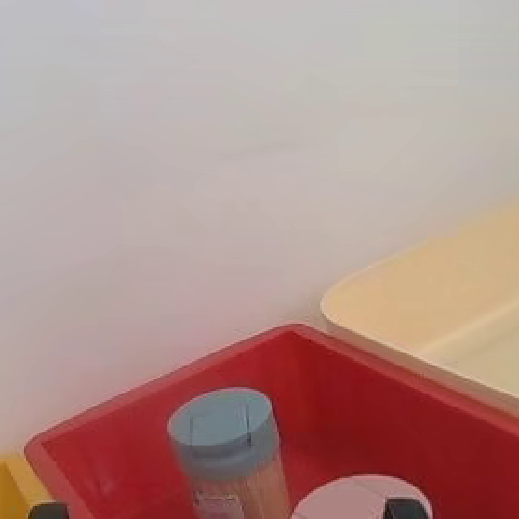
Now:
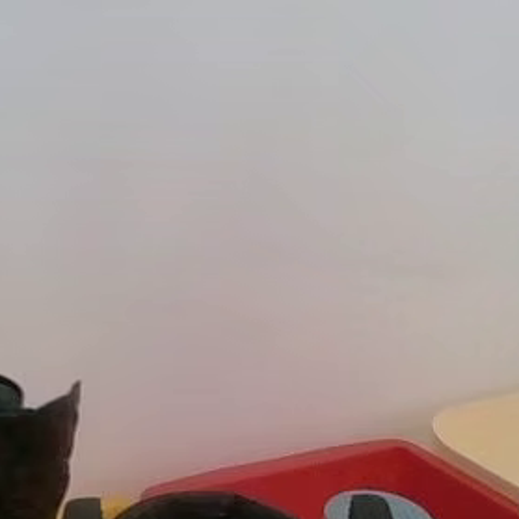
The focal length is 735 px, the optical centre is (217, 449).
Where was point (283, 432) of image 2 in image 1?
[182, 347]
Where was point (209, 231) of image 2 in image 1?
[23, 184]
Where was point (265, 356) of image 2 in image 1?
[131, 282]
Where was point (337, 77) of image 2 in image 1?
out of view
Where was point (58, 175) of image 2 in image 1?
out of view
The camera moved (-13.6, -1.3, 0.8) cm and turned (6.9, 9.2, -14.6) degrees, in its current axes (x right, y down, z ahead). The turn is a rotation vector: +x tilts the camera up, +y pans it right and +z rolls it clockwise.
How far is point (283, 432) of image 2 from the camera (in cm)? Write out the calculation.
Match in image 1: (182, 347)
Lens distortion: small
Without the rotation = (182, 347) rotated by (-6.9, -9.2, 14.6) degrees = (80, 414)
Shift in x = 80 - 283 = -203 px
Pixels from centre = 80 - 217 = -137 px
Depth = (focal length * move right - pixels from centre * move ahead) / shift = (735 * (-13.6) - (-137) * 0.8) / (-203) = (-9996 - (-109.6)) / (-203) = -9886.4 / (-203) = 48.7 cm
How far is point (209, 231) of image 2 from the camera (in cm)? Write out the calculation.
Match in image 1: (23, 184)
Lens distortion: small
Without the rotation = (23, 184) rotated by (-6.9, -9.2, 14.6) degrees = (-34, 214)
Shift in x = -34 - 209 = -243 px
Pixels from centre = -34 - 217 = -251 px
Depth = (focal length * move right - pixels from centre * move ahead) / shift = (735 * (-13.6) - (-251) * 0.8) / (-243) = (-9996 - (-200.8)) / (-243) = -9795.2 / (-243) = 40.3 cm
